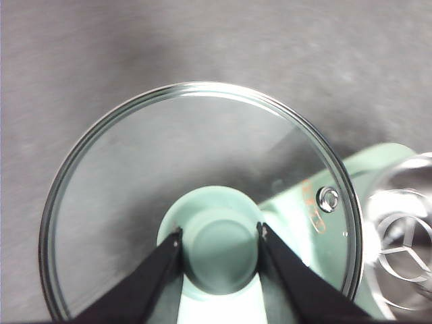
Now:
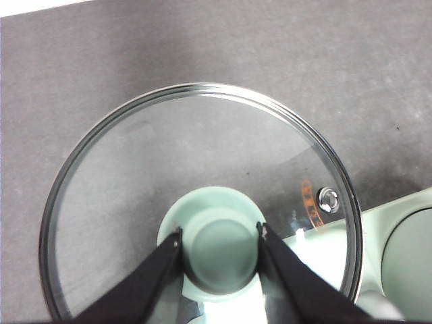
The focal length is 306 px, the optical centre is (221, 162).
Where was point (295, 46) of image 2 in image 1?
[211, 23]
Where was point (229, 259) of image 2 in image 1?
moved
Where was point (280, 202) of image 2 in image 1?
hidden
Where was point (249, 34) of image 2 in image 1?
[159, 16]
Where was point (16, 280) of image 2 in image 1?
out of view
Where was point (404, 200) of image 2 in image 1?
hidden
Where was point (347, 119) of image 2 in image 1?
[275, 92]
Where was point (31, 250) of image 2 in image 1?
out of view
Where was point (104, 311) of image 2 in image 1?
on the gripper
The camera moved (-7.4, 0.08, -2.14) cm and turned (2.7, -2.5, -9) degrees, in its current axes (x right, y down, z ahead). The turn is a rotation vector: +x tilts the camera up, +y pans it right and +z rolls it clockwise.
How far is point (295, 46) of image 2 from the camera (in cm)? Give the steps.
In image 1: (211, 23)
Lens distortion: small
Corrected for the turn = (211, 23) rotated by (-2.7, 2.5, 9) degrees = (245, 41)
Disparity in x = 245 - 295 = -50 px
Pixels from centre = 245 - 221 = 24 px
Depth = (focal length · move right - pixels from centre · move ahead) / disparity = (306 · (-7.4) - 24 · (-2.14)) / (-50) = (-2264.4 - (-51.36)) / (-50) = -2213.04 / (-50) = 44.3 cm
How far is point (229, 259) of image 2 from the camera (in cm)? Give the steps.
In image 1: it moved, so can't triangulate
Depth by eye ≈ 10.4 cm
